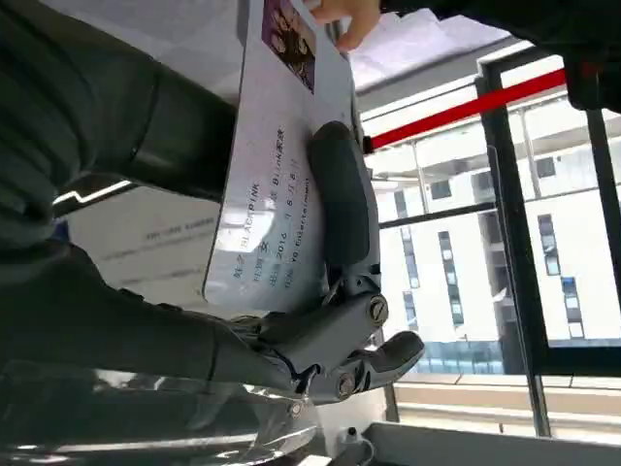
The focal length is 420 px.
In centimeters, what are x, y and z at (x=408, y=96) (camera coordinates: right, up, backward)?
(81.8, 113.9, -345.1)

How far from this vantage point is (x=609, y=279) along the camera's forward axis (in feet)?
9.62

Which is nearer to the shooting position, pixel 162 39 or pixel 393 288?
pixel 162 39

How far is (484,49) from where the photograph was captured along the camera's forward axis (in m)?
3.08

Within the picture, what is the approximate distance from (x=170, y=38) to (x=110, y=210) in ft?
8.62

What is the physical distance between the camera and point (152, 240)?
4.06 m

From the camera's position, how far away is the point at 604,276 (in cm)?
295.5

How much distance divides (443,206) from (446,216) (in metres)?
0.10

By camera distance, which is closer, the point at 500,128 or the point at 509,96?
the point at 509,96

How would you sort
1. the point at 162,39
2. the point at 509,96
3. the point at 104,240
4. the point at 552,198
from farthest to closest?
the point at 104,240 → the point at 552,198 → the point at 162,39 → the point at 509,96

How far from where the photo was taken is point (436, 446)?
3137mm

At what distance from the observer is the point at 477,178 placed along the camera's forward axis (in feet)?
11.76

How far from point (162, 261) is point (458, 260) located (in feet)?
8.86

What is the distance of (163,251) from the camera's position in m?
3.98

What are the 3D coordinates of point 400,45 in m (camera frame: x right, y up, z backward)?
(0.617, 1.286, -2.828)

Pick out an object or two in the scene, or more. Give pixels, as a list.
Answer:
- card (271, 165)

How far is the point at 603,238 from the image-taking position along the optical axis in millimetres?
2961

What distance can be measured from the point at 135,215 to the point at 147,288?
725mm
